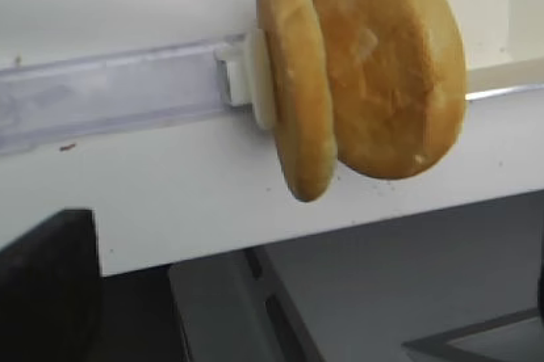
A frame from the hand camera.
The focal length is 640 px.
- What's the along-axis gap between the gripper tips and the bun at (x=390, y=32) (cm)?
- 12.9 cm
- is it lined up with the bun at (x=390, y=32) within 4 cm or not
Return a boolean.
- true
